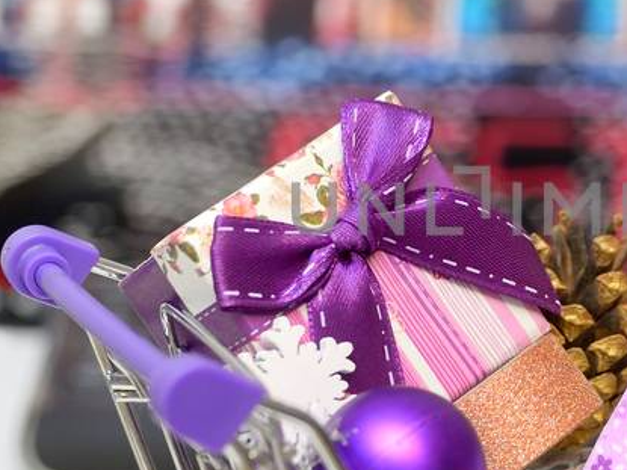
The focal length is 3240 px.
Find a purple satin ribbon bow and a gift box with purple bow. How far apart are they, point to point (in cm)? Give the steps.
Purple satin ribbon bow: pixel (367, 231), depth ≈ 44.9 cm
Gift box with purple bow: pixel (376, 284), depth ≈ 44.9 cm
Offset across the image ≈ 0.7 cm
Depth offset = 44.9 − 44.9 = 0.0 cm
Distance = √(offset across the image² + depth offset²) = √(0.7² + 0.0²) = 0.7 cm
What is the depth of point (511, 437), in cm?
44.5
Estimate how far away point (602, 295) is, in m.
0.462
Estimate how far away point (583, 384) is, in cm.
45.4
